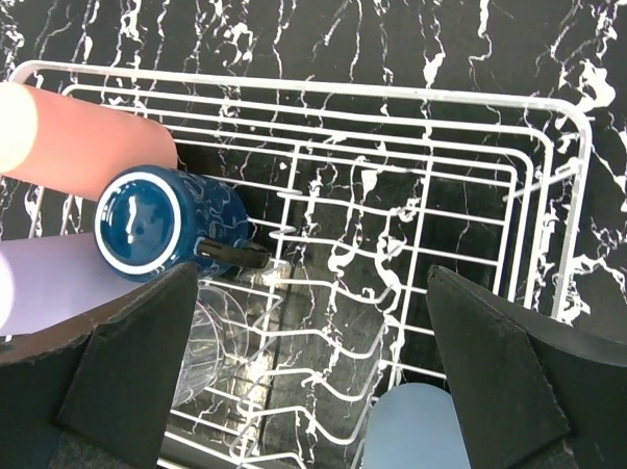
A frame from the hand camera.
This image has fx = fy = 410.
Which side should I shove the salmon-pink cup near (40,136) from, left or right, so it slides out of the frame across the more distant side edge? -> left
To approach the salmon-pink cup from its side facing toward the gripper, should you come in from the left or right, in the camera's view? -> right
